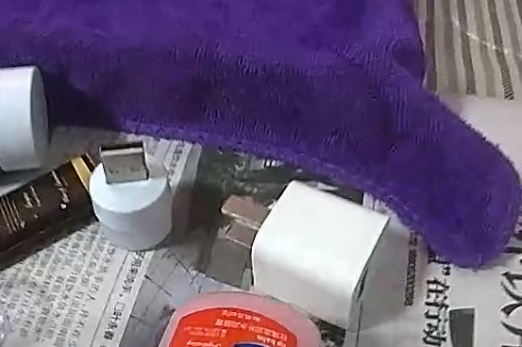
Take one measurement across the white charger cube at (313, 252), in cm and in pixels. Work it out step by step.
Real span ~ 2.8 cm
Edge pixels: (259, 231), (365, 272)
Span in pixels = sqrt((365 - 259)**2 + (272 - 231)**2) = 114 px
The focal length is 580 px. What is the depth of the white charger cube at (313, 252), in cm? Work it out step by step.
Depth = focal length * real span / span in pixels = 580 * 2.8 / 114 = 14.2 cm
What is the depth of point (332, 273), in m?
0.137
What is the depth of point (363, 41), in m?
0.171
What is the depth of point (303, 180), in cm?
18.5
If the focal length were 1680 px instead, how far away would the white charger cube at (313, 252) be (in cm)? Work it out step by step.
Depth = focal length * real span / span in pixels = 1680 * 2.8 / 114 = 41.3 cm
